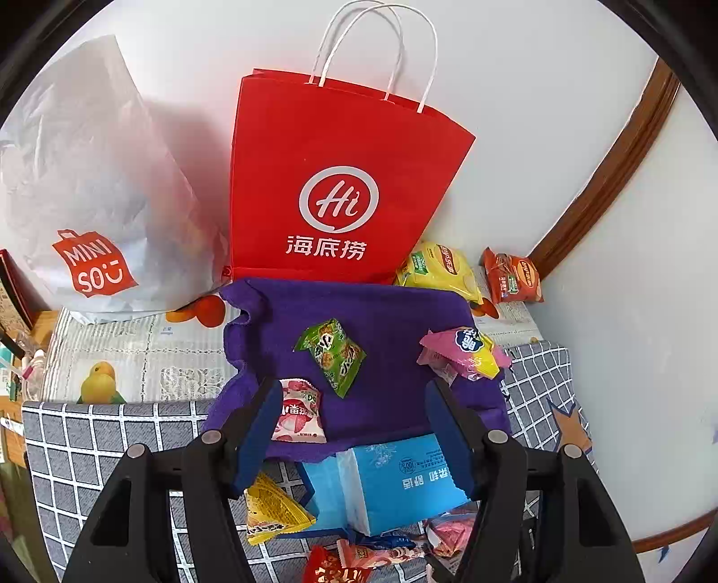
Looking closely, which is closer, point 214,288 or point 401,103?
point 401,103

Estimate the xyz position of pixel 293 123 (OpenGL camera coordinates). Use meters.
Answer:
(-0.051, 0.159, -0.191)

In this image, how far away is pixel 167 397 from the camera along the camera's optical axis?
0.789 feet

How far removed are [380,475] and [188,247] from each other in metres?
0.299

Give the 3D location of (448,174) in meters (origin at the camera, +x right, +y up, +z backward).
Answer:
(0.102, 0.148, -0.259)

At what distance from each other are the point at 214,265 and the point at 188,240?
67 millimetres

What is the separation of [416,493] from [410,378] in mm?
162

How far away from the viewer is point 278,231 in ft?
0.941

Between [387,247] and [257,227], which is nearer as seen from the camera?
[257,227]

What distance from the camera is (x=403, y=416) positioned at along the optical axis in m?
0.309

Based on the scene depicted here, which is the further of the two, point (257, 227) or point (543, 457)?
point (257, 227)

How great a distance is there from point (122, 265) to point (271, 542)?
12.13 inches

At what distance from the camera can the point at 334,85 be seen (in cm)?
23.1

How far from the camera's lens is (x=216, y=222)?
350 mm

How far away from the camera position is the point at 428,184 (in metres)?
0.268

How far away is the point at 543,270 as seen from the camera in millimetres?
600

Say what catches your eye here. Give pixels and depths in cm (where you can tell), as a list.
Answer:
- pink-and-yellow packet [467, 354]: 31.2 cm
- yellow chips bag [440, 269]: 44.6 cm
- white plastic bag [90, 202]
- red paper bag [337, 189]: 25.9 cm
- strawberry packet [299, 413]: 25.8 cm
- green triangular packet [332, 352]: 28.9 cm

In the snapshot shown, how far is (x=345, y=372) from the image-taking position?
299 millimetres
